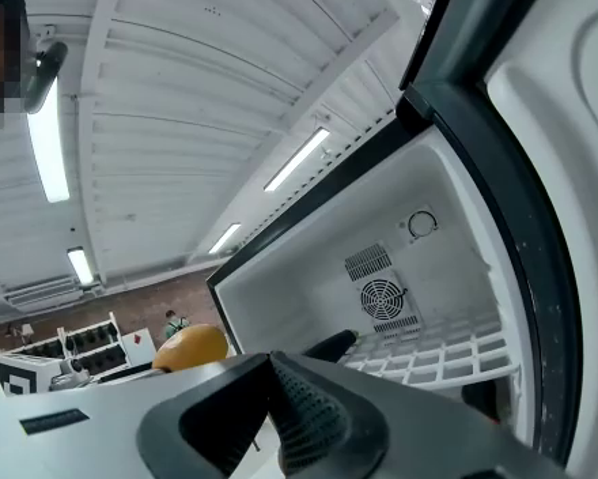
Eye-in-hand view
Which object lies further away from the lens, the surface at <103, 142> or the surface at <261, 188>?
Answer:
Looks like the surface at <261, 188>.
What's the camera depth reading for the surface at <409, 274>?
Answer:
Around 0.33 m.
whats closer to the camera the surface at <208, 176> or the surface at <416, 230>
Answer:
The surface at <416, 230> is nearer the lens.
